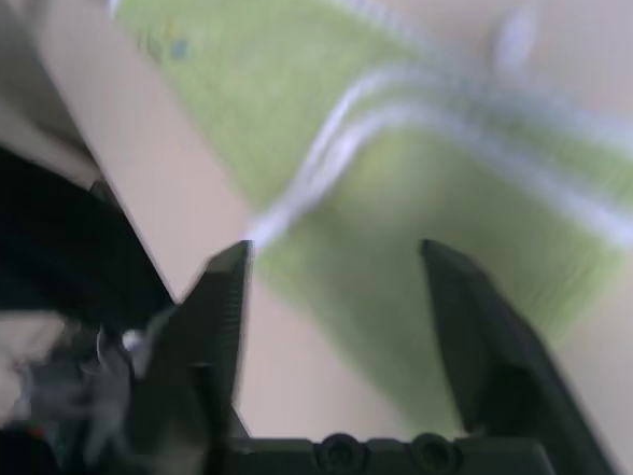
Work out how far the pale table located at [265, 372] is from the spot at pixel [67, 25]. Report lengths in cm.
Close to 39.5 cm.
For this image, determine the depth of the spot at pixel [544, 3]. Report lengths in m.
It's roughly 0.176 m from the lens.
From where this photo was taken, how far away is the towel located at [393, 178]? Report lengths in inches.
It's 8.0 in away.
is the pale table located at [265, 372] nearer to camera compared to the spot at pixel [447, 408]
No.
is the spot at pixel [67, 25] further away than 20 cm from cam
Yes.
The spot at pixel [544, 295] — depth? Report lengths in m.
0.167 m.
